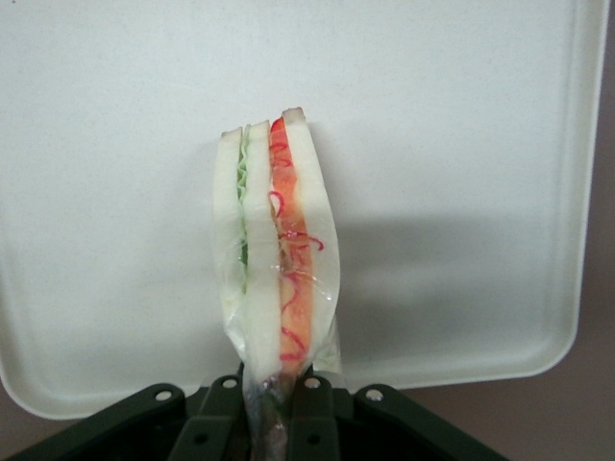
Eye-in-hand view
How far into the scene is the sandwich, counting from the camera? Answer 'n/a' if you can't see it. 15.5 cm
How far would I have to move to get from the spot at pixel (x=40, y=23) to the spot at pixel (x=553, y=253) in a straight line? 33.8 cm
